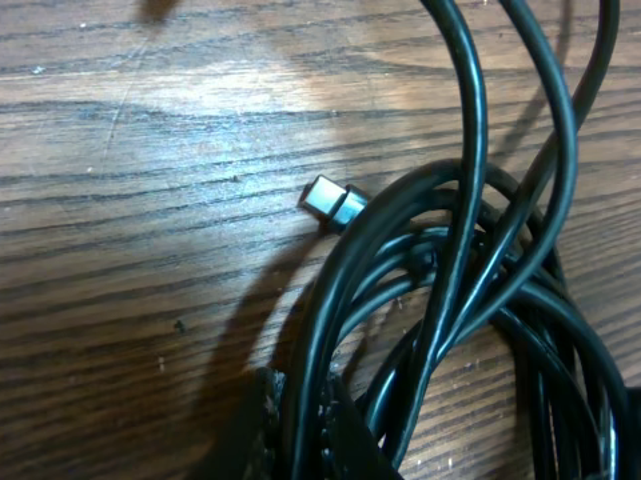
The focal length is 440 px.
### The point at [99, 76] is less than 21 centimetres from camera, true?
Yes

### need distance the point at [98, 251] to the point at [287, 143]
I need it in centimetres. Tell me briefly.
The real-world distance between the point at [98, 251] and the point at [287, 143] is approximately 4.9 centimetres.

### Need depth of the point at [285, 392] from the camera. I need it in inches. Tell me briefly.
The range from the camera to the point at [285, 392] is 3.3 inches.

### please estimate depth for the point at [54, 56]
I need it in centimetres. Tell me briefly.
The z-distance from the camera to the point at [54, 56] is 8.8 centimetres.

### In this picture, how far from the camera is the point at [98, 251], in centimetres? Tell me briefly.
Measured from the camera, the point at [98, 251] is 8.8 centimetres away.

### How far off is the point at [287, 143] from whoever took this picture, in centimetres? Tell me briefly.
The estimated depth of the point at [287, 143] from the camera is 10.5 centimetres.

